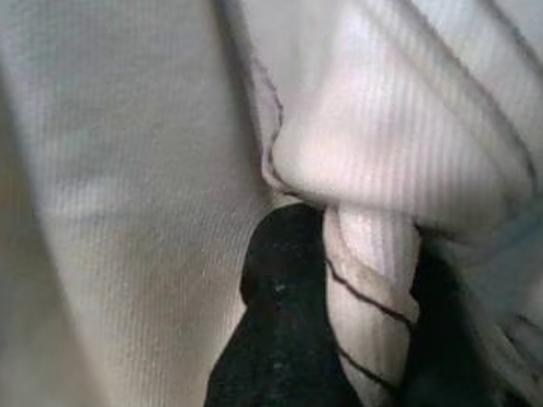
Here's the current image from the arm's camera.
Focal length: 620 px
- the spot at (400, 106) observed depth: 6.0 cm
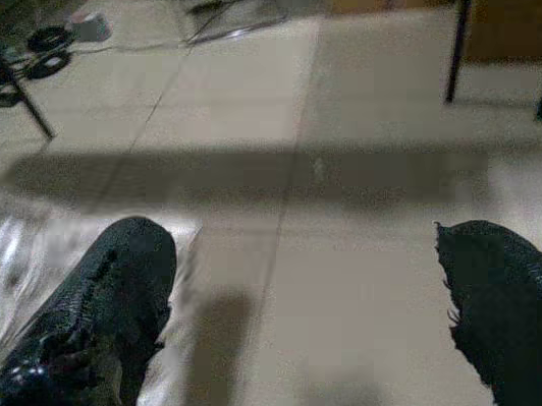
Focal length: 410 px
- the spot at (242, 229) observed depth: 99.9 cm
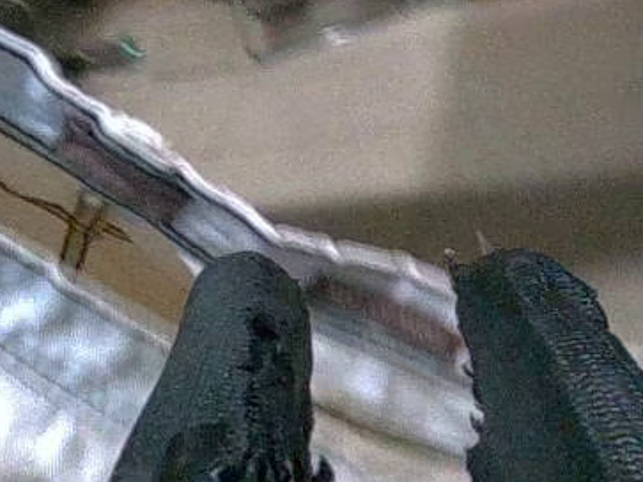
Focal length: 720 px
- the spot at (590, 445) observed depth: 6.0 cm
